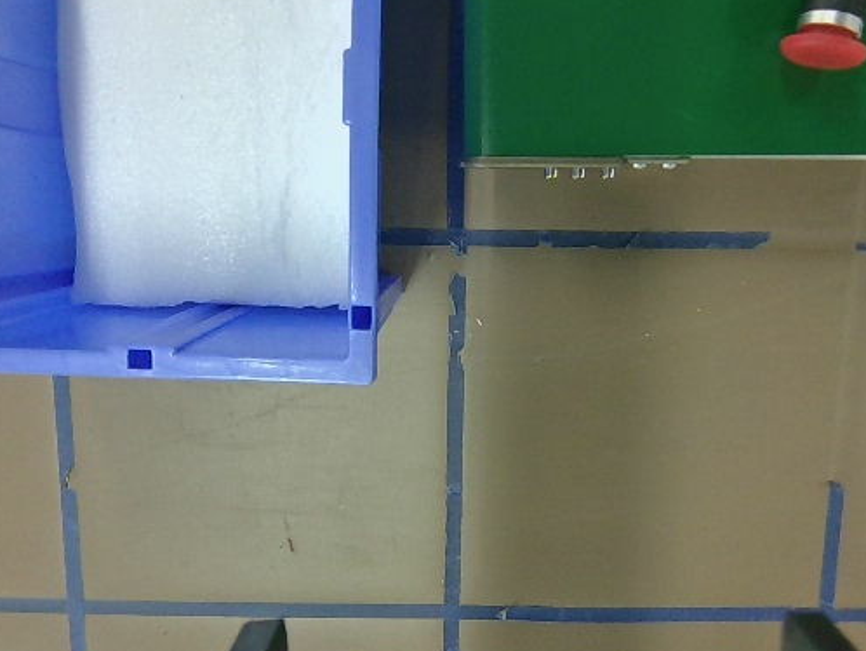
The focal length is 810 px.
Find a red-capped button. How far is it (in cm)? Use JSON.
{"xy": [821, 47], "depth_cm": 38.0}
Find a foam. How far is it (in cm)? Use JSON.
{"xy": [207, 33], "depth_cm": 43.0}
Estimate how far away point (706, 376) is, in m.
0.500
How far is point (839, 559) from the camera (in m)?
0.527
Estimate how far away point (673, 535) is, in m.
0.522
